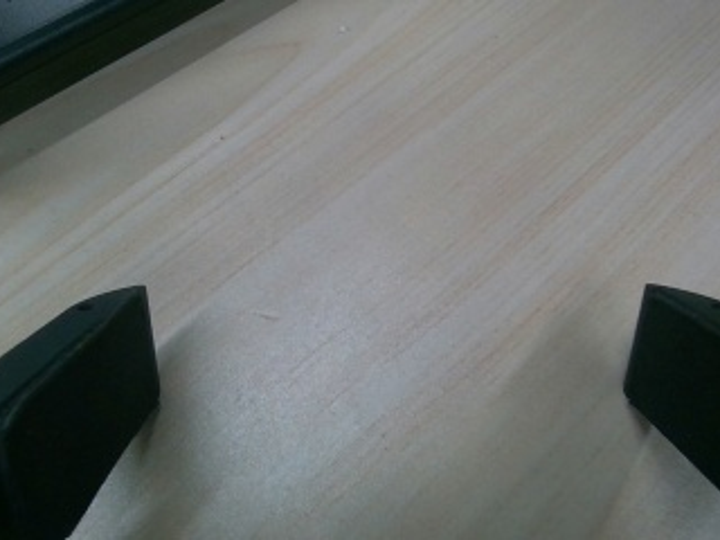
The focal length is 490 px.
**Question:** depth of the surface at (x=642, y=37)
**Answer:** approximately 20.1 centimeters

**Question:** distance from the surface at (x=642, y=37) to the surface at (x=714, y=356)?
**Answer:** approximately 17.2 centimeters

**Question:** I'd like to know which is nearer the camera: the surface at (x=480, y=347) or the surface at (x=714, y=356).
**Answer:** the surface at (x=714, y=356)

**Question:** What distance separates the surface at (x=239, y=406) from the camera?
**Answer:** approximately 13.0 centimeters

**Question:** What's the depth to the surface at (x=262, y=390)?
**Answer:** approximately 13.2 centimeters

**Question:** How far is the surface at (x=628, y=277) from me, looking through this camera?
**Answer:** approximately 15.0 centimeters

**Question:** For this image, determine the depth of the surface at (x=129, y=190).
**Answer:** approximately 16.1 centimeters

